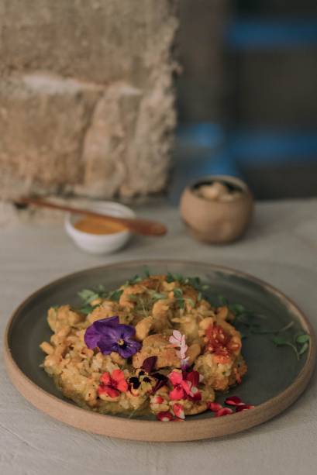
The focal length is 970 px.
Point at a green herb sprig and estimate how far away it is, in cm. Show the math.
Location: (294, 342)
Edges: (272, 339), (308, 345)
Size in pixels = sqrt((308 - 272)^2 + (345 - 339)^2) = 36 px
Physical size: about 3.3 cm
Depth = focal length * physical size / size in pixels = 970 * 3.3 / 36 = 88.9 cm
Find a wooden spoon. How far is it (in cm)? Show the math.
Location: (127, 222)
Edges: (18, 199), (166, 232)
Size in pixels = sqrt((166 - 18)^2 + (232 - 199)^2) = 152 px
Physical size: about 16.2 cm
Depth = focal length * physical size / size in pixels = 970 * 16.2 / 152 = 103.4 cm
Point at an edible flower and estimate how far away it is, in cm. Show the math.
Location: (111, 337)
Edges: (86, 330), (141, 345)
Size in pixels = sqrt((141 - 86)^2 + (345 - 330)^2) = 57 px
Physical size: about 4.8 cm
Depth = focal length * physical size / size in pixels = 970 * 4.8 / 57 = 81.7 cm
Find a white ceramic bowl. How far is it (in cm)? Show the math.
Location: (100, 239)
Edges: (72, 239), (134, 216)
Size in pixels = sqrt((134 - 72)^2 + (239 - 216)^2) = 66 px
Physical size: about 6.9 cm
Depth = focal length * physical size / size in pixels = 970 * 6.9 / 66 = 101.4 cm
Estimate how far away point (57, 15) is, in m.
1.008
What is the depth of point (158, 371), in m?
0.811
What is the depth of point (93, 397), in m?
0.797
